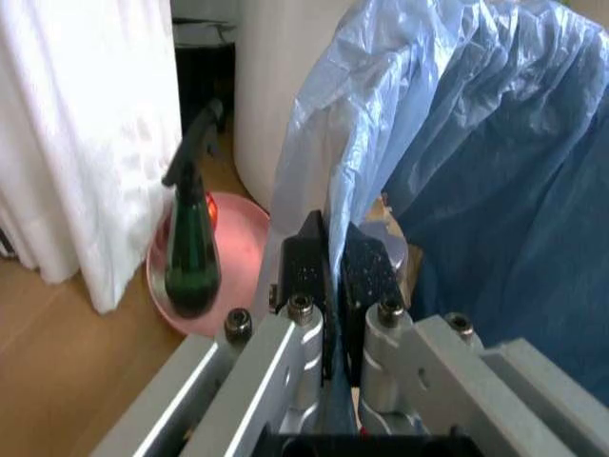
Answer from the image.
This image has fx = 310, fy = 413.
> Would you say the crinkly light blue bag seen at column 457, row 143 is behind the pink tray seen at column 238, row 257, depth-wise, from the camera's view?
no
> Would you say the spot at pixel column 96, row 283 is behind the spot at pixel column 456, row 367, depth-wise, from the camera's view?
yes
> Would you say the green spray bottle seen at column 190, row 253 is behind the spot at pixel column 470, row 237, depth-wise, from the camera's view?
yes
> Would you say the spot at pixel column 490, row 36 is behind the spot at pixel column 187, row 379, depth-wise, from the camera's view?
yes
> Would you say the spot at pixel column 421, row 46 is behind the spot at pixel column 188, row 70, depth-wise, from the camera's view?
no
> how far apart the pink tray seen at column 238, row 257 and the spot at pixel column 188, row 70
about 0.368 metres
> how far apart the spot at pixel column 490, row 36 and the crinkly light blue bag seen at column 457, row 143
about 0.056 metres
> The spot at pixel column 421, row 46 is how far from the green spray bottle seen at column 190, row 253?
about 0.340 metres
